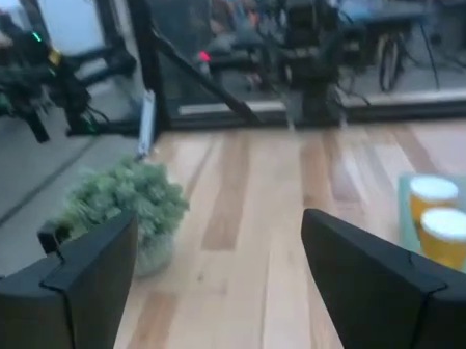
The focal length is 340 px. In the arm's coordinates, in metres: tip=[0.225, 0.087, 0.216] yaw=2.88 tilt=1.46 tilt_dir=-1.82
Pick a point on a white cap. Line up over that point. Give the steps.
White cap: at (447, 223)
Where the gripper would land: below the image
Gap right in the image ≈ 0.229 m
Gap up in the image ≈ 0.180 m
Image right, in the arm's axes = (cos(yaw), sin(yaw)) = (cos(2.88), sin(2.88)) = (-0.966, 0.259)
Image up, in the arm's axes = (-sin(yaw), cos(yaw)) = (-0.259, -0.966)
Move = gap right × image right + gap up × image up = 0.229 × (-0.966, 0.259) + 0.180 × (-0.259, -0.966) = (-0.268, -0.115) m
Target = tip + move = (0.225, 0.087) + (-0.268, -0.115) = (-0.043, -0.028) m
Length of the move = √((-0.268)² + (-0.115)²) = 0.292 m
Lined up already (within 0.02 m)? 0.292 ≥ 0.02, so no
